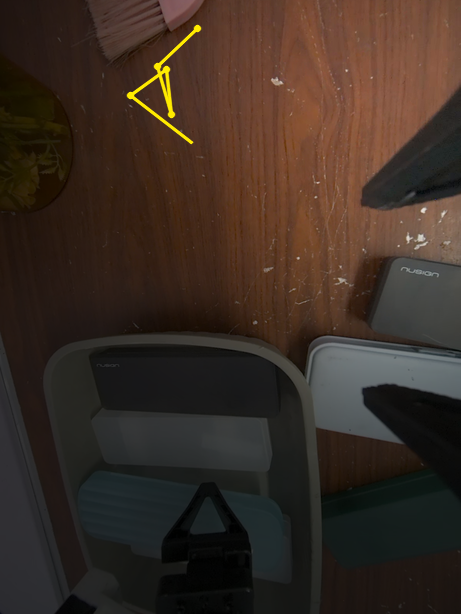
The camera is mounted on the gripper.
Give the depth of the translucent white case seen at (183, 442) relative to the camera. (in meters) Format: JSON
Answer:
{"value_m": 0.297}
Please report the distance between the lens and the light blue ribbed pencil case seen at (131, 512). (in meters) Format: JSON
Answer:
{"value_m": 0.289}
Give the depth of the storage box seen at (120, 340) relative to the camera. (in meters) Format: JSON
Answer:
{"value_m": 0.246}
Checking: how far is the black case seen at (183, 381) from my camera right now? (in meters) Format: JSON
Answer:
{"value_m": 0.277}
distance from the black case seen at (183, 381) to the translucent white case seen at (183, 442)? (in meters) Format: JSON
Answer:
{"value_m": 0.080}
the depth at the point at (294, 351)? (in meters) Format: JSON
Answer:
{"value_m": 0.276}
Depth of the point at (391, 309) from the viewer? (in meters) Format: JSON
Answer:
{"value_m": 0.223}
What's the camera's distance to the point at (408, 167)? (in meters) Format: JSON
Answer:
{"value_m": 0.068}
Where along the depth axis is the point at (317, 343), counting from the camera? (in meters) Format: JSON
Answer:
{"value_m": 0.251}
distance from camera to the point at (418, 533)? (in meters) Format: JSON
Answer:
{"value_m": 0.257}
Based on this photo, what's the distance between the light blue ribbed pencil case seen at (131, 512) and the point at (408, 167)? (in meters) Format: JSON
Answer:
{"value_m": 0.380}
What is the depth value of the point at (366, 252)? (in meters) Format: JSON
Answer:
{"value_m": 0.244}
